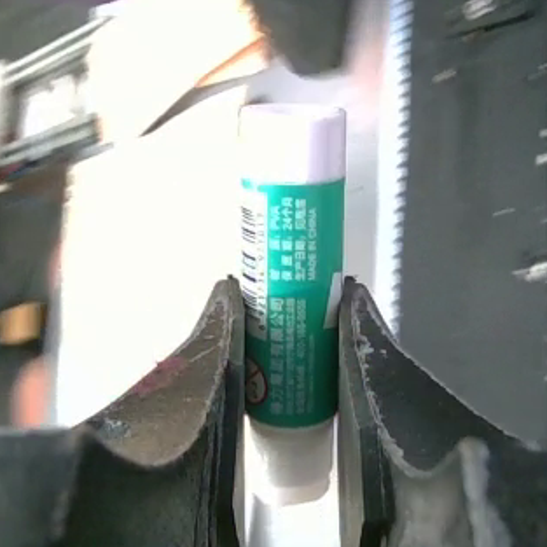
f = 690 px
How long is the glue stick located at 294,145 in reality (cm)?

About 7.7cm.

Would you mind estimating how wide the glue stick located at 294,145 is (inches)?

0.7in or so.

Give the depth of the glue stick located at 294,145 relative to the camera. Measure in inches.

It's about 4.6in away.

